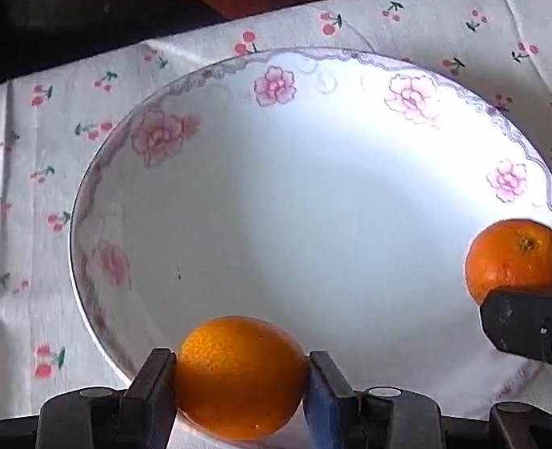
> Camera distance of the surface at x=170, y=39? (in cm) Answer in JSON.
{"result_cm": 31.6}
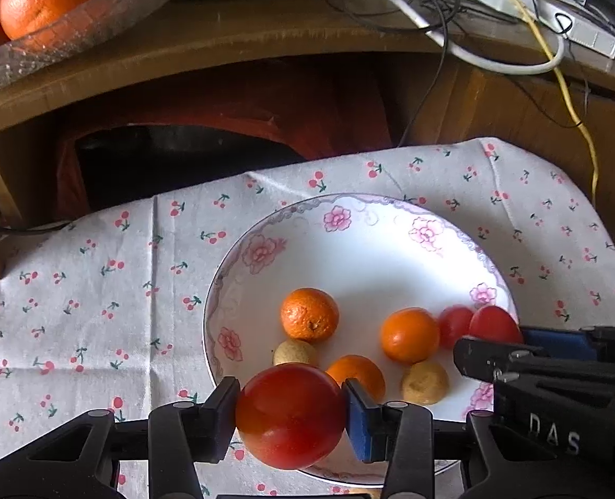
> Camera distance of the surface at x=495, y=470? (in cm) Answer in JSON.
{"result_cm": 6.1}
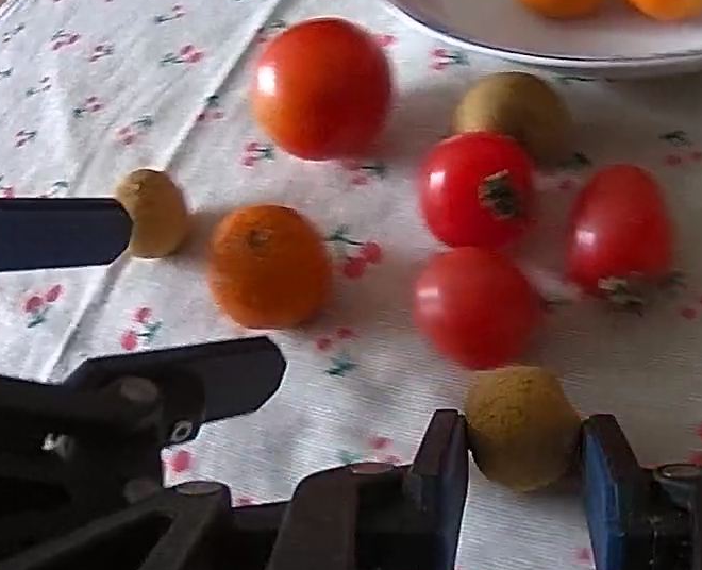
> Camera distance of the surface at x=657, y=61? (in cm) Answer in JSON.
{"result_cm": 17.5}
